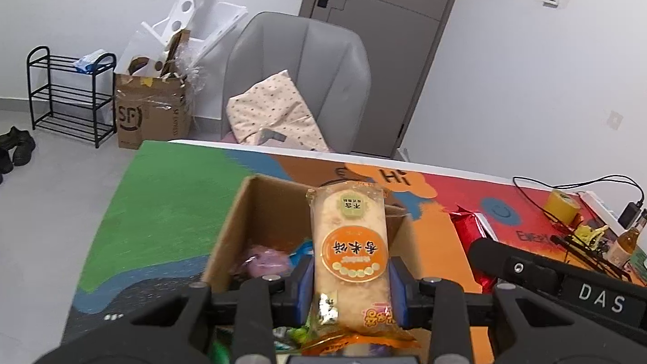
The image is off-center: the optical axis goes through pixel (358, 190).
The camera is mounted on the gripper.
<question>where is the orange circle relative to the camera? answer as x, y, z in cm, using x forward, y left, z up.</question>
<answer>(14.6, -0.1, -3.1)</answer>
